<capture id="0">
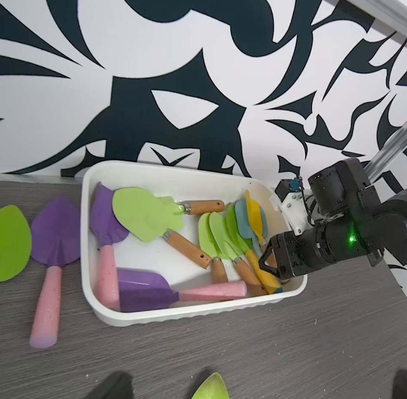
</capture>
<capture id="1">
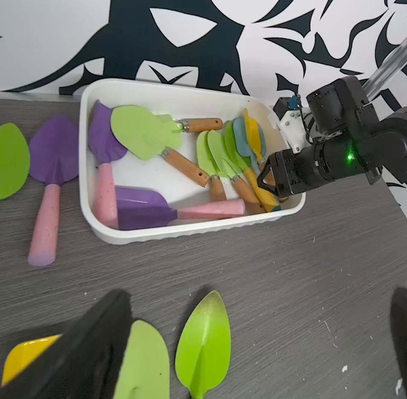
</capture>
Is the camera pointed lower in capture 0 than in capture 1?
No.
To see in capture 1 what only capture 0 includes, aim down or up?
Up.
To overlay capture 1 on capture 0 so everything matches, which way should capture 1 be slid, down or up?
Down.
